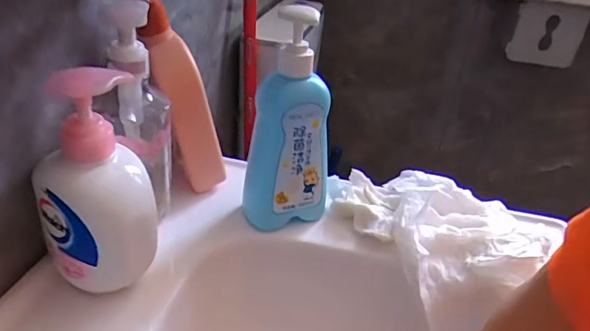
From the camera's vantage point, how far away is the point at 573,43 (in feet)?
3.500

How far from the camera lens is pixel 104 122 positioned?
0.338 metres

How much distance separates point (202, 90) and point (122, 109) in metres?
0.080

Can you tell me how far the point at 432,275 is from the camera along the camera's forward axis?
435mm

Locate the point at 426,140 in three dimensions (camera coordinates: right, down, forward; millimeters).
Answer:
(439, -85, 1568)

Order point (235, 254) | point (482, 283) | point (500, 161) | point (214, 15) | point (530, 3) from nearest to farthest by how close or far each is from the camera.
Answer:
point (482, 283) → point (235, 254) → point (214, 15) → point (530, 3) → point (500, 161)

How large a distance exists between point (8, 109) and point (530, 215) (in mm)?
506

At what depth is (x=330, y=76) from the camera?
1.236 meters

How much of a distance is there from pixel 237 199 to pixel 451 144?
951mm

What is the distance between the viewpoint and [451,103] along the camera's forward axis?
1.221 metres

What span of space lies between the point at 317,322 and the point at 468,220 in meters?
0.183

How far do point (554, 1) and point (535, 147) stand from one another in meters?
0.414

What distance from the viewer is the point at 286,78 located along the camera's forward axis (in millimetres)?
404

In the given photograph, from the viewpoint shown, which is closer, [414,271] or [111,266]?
[111,266]

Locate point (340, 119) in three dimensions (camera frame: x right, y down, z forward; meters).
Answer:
(0.137, -0.141, 1.419)

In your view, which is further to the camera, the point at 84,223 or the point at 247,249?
the point at 247,249

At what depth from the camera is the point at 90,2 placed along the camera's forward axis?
1.301ft

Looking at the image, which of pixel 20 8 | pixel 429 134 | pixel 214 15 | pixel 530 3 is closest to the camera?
pixel 20 8

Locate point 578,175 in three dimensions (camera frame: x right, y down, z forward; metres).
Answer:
(0.793, 0.027, 1.307)

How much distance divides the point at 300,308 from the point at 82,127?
0.894 ft

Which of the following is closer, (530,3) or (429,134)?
(530,3)

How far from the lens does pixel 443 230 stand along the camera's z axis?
0.452 metres

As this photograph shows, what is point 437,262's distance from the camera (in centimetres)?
43.8
